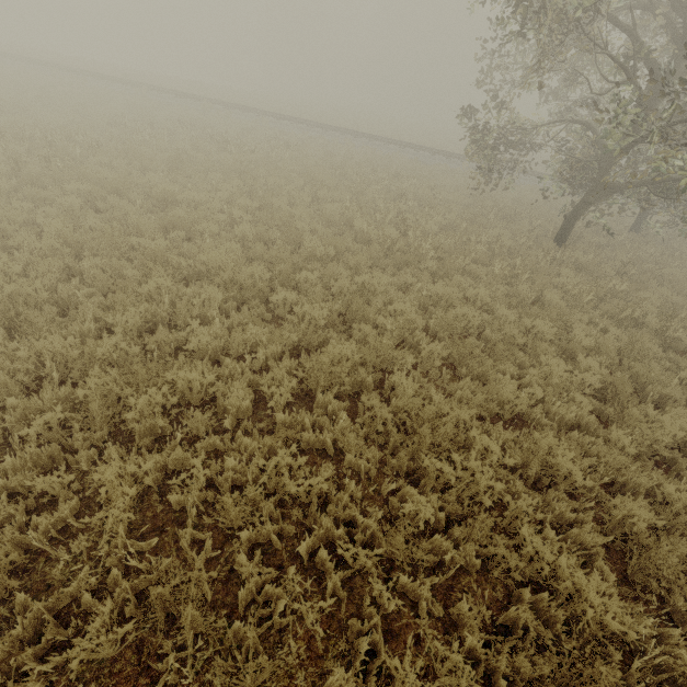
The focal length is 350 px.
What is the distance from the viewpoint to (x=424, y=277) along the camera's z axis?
342 inches

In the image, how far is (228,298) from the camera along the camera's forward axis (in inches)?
264

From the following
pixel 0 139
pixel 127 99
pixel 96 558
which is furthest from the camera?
pixel 127 99

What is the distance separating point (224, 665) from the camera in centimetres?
280

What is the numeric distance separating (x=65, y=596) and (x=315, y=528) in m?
2.21

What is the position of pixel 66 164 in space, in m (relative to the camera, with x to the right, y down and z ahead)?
(-8.12, -5.24, 10.31)

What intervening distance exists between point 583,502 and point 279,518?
407 centimetres

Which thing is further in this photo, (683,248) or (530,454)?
(683,248)

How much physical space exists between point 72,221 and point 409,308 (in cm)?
804

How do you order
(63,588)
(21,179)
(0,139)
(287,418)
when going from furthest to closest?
1. (0,139)
2. (21,179)
3. (287,418)
4. (63,588)

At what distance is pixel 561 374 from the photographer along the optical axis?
609 centimetres

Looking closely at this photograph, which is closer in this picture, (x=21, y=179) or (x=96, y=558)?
(x=96, y=558)

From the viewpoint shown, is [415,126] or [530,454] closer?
[530,454]

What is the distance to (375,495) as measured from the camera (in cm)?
433

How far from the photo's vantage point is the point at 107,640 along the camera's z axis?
283 centimetres

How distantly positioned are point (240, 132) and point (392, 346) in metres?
18.9

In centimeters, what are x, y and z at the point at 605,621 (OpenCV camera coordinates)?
(237, 251, 317)

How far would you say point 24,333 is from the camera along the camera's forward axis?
17.8ft

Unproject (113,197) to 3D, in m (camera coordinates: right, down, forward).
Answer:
(-5.82, -3.70, 8.90)

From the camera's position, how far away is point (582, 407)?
6.01m

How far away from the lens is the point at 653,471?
4.94 metres

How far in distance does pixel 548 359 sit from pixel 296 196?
9.15 m
